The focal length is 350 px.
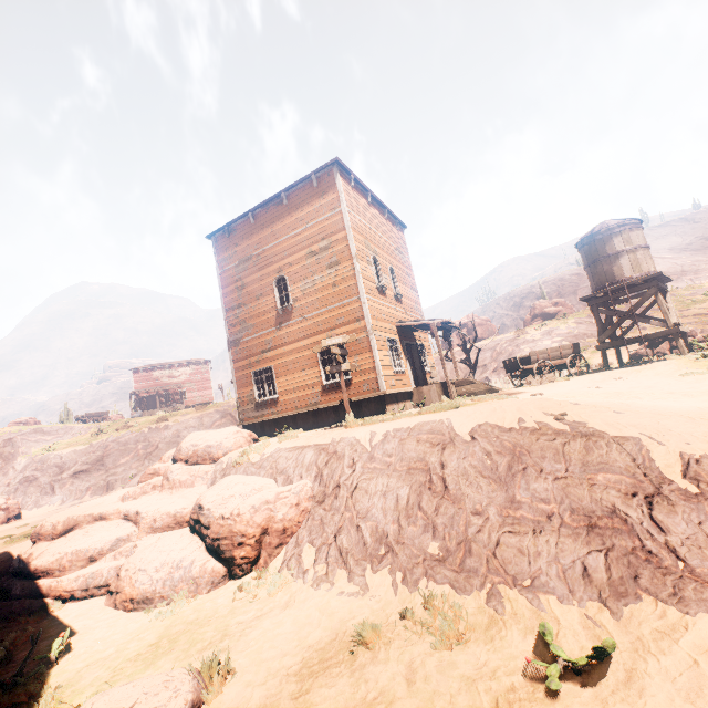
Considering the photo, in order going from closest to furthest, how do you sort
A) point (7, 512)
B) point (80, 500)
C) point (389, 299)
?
point (389, 299), point (7, 512), point (80, 500)

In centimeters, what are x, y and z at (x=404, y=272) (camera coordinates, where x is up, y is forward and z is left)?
(467, 2033, -289)

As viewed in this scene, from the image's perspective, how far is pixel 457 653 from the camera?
4031 millimetres

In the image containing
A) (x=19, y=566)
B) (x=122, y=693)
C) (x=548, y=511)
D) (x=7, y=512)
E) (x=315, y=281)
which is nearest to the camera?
(x=122, y=693)

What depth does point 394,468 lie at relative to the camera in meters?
7.24

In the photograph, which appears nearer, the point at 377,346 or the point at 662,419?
the point at 662,419

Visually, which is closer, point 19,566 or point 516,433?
point 516,433

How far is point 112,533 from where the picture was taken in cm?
906

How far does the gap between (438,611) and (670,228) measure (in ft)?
306

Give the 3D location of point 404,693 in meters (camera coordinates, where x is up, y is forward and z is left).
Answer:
(-3.47, 3.63, -0.52)

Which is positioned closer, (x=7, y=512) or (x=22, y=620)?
(x=22, y=620)

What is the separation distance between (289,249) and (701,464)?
50.6 ft

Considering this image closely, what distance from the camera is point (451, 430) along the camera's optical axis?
723cm

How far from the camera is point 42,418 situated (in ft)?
252

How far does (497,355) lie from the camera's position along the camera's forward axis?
110ft

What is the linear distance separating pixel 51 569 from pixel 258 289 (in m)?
12.5

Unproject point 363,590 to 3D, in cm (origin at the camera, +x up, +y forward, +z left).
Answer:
(-379, 568, -15)

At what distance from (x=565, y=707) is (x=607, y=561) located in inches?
72.0

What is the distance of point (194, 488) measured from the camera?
10555mm

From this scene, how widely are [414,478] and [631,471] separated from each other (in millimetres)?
3371

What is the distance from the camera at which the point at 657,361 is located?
1529 cm

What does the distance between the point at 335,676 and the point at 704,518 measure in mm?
4717

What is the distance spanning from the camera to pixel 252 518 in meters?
7.29
